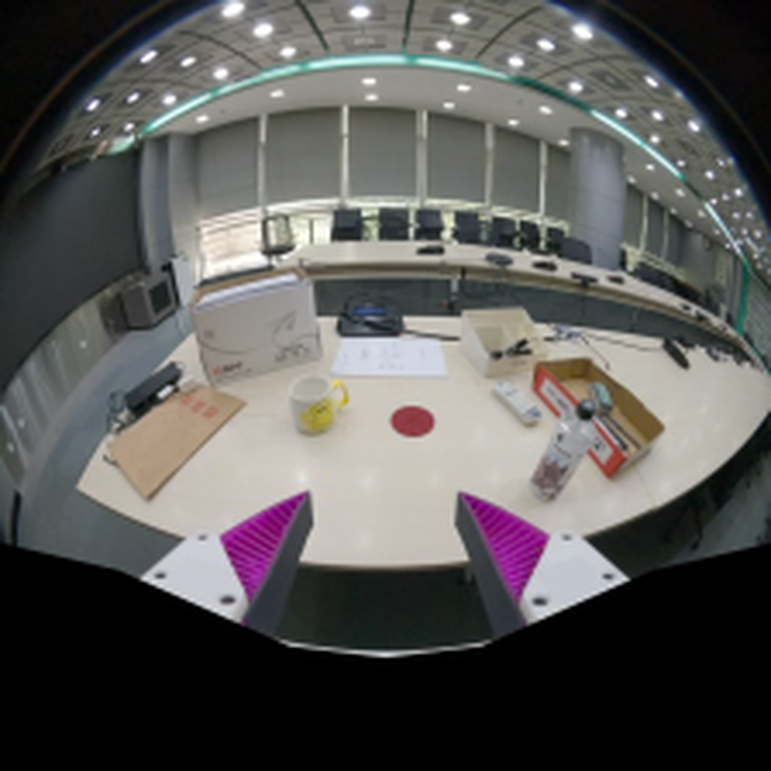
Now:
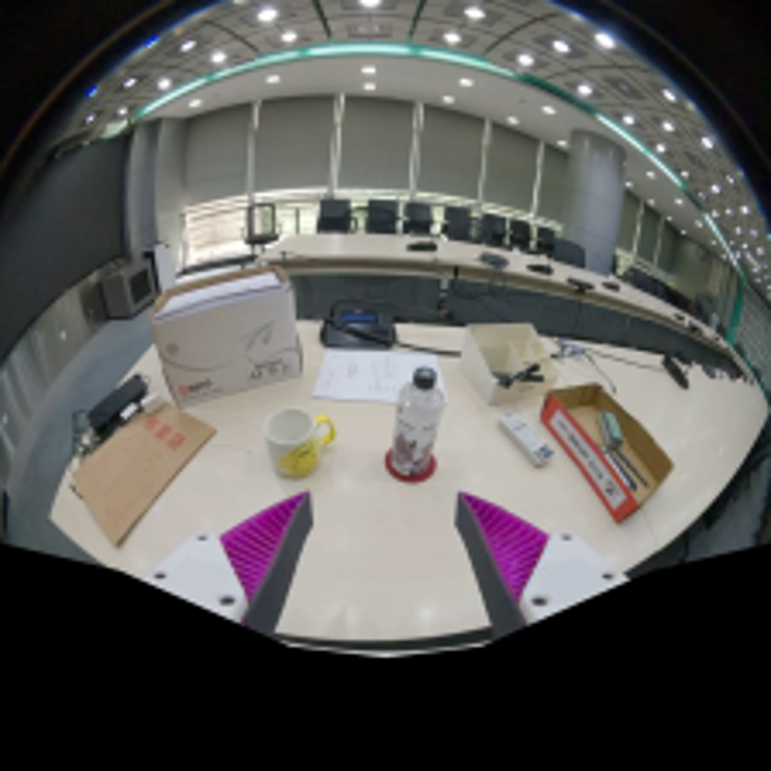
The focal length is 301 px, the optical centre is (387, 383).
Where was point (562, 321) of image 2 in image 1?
[570, 315]
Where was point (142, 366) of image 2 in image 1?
[177, 355]
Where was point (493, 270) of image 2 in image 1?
[499, 268]
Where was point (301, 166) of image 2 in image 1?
[311, 178]
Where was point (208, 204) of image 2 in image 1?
[221, 218]
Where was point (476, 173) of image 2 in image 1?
[482, 177]
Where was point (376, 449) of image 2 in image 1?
[384, 413]
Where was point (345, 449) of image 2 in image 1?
[357, 411]
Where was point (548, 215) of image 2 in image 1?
[556, 215]
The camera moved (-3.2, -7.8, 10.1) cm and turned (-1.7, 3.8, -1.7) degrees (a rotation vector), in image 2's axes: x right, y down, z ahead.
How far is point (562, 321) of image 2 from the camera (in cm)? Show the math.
Same point in image 1: (570, 315)
Lens distortion: too large to triangulate
Estimated depth ≈ 218.8 cm
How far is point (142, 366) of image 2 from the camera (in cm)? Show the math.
Same point in image 1: (177, 355)
Lens distortion: too large to triangulate
Estimated depth ≈ 67.5 cm
